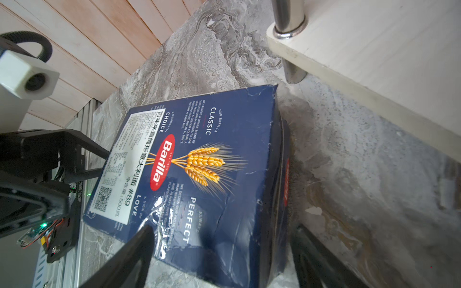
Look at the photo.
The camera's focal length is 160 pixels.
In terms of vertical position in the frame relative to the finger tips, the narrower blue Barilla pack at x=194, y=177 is further up.
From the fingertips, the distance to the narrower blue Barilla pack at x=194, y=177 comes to 47 millimeters.
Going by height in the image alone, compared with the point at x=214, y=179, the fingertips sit lower.
